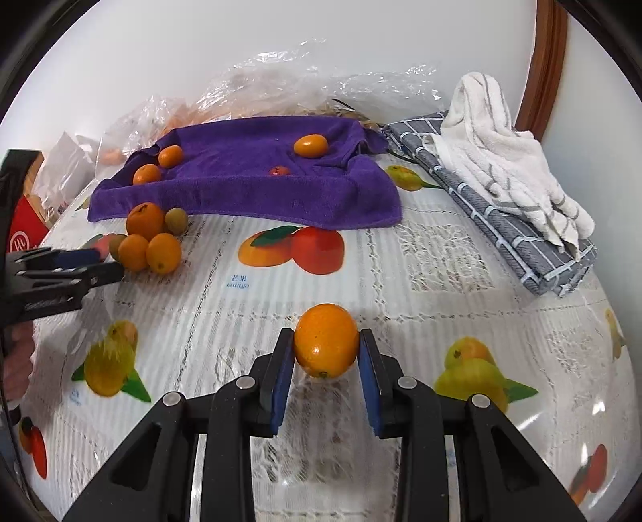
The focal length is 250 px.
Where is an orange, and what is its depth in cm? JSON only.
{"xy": [326, 340], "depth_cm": 10.1}
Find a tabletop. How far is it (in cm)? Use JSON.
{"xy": [441, 257], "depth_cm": 18.9}
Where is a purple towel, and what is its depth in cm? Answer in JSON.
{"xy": [249, 181], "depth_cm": 19.6}
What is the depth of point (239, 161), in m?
0.287
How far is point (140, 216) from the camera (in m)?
0.173
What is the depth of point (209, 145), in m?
0.333
